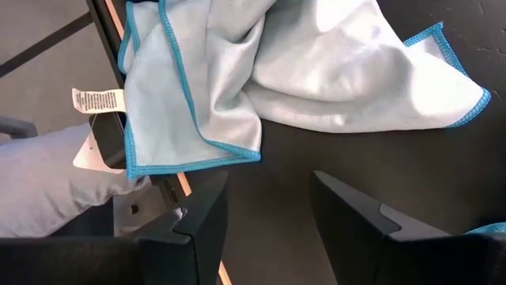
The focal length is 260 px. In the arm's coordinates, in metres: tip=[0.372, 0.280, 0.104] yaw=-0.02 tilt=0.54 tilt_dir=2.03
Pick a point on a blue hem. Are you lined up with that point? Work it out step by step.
Blue hem: pixel (475, 110)
Where the gripper would land: (299, 179)
Gap right in the image ≈ 0.120 m
Gap up in the image ≈ 0.046 m
Image right, in the arm's axes = (cos(yaw), sin(yaw)) = (cos(-0.02), sin(-0.02)) = (1.000, -0.020)
Image up, in the arm's axes = (-sin(yaw), cos(yaw)) = (0.020, 1.000)
Move = gap right × image right + gap up × image up = 0.120 × (1.000, -0.020) + 0.046 × (0.020, 1.000) = (0.121, 0.044) m
Goal = tip + move = (0.372, 0.280) + (0.121, 0.044) = (0.493, 0.324) m
Distance to move = √(0.121² + 0.044²) = 0.129 m
Lined up (within 0.02 m)? 0.129 ≥ 0.02, so no
